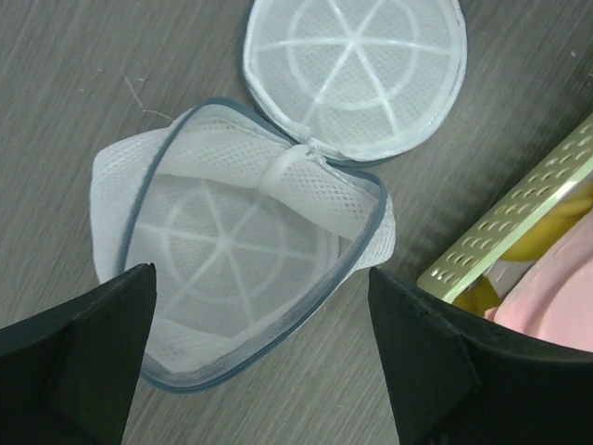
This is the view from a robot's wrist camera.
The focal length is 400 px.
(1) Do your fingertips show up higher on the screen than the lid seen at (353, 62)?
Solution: No.
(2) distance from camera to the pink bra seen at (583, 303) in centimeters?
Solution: The camera is 22.1 centimeters from the pink bra seen at (583, 303).
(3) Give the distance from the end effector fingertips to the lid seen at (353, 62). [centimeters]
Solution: 18.6 centimeters.
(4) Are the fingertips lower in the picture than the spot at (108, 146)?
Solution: Yes.
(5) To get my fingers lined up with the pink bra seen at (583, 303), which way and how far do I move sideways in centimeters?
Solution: It's 17.9 centimeters to the right.
